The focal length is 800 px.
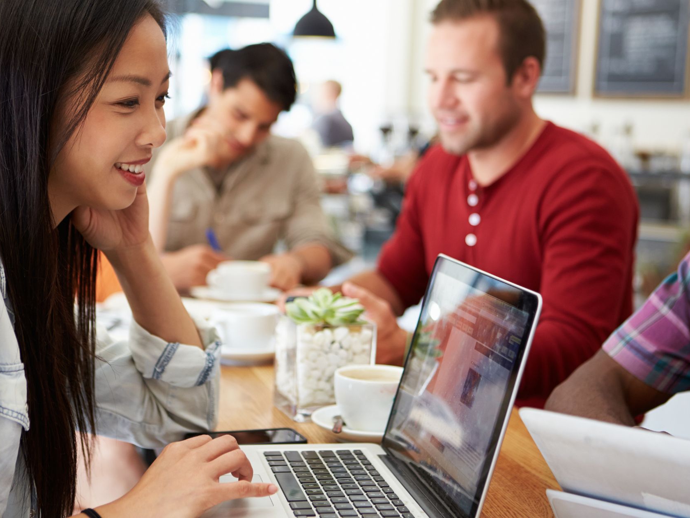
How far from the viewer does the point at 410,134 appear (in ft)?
18.4

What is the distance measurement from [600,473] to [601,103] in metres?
5.23

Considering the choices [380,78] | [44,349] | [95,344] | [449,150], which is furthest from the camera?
[380,78]

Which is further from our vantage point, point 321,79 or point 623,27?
point 321,79

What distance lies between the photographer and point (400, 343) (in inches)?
53.4

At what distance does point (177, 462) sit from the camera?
0.82m

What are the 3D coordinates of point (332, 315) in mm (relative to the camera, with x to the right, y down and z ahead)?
(-19, 81, 1161)

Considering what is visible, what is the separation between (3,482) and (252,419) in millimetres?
452

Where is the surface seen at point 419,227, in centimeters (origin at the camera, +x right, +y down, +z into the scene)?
(20, -8, 210)

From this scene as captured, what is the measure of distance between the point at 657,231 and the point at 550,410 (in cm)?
321

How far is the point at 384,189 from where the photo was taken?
4.94 m

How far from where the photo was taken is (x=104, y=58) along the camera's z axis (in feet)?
2.73

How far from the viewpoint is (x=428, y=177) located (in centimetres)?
206

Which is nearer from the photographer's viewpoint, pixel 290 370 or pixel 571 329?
pixel 290 370

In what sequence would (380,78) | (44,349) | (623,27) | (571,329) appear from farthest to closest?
(380,78) → (623,27) → (571,329) → (44,349)

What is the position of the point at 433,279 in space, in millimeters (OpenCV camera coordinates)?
(108, 25, 978)

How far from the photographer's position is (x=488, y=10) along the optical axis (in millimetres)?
1812

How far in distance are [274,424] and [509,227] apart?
32.9 inches

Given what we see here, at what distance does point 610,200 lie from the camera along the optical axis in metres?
1.63

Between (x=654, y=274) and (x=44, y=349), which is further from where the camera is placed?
(x=654, y=274)

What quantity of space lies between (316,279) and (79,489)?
1073 mm

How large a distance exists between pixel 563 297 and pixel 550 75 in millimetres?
4613

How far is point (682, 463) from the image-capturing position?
62 cm
